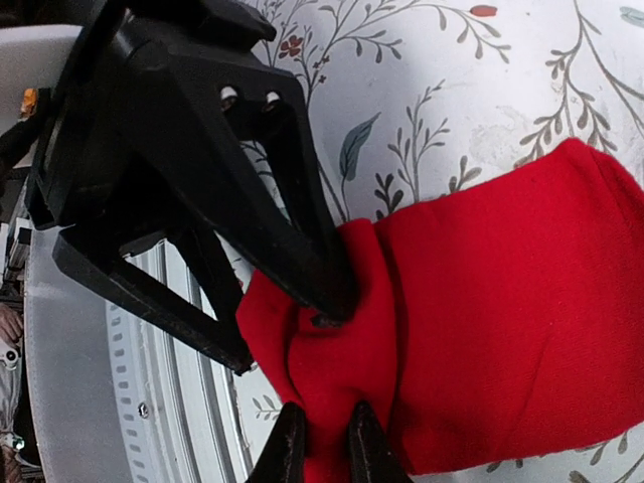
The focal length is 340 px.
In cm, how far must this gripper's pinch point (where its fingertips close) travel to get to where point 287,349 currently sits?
2.4

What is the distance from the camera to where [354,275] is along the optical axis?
0.100 meters

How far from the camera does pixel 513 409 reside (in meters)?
0.076

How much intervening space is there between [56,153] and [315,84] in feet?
0.359

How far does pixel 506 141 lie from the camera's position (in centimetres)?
9.6

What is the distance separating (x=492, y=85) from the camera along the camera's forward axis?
10.1cm

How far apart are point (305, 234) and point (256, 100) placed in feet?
0.136

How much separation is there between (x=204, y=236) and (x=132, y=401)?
0.141 metres

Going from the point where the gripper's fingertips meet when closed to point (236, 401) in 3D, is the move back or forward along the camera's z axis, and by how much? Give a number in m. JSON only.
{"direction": "forward", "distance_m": 0.044}

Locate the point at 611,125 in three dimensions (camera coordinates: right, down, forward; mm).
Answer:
(90, -36, 77)

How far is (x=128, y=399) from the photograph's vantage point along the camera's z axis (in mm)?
185

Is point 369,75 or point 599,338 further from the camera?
point 369,75

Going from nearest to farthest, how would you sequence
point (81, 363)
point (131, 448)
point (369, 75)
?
point (369, 75)
point (131, 448)
point (81, 363)

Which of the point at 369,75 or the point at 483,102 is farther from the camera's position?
the point at 369,75

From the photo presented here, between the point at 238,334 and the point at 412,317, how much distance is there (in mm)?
60

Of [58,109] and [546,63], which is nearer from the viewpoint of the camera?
[58,109]

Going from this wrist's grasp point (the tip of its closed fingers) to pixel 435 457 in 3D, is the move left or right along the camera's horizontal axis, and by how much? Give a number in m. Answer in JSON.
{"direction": "right", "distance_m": 0.032}

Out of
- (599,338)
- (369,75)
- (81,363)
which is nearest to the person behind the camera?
(599,338)

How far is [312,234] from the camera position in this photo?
3.89 inches

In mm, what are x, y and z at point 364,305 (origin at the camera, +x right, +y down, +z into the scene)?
(11, 19, 95)

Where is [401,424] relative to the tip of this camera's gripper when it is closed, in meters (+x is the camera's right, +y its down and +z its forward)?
(0.023, 0.005, 0.000)

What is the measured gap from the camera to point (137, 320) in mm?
187

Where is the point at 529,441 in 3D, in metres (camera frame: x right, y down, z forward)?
(0.057, 0.056, 0.072)

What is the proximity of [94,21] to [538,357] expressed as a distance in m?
0.139

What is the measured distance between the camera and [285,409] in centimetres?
8.1

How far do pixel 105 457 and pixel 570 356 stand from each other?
1.032ft

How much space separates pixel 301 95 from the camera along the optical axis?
0.344 ft
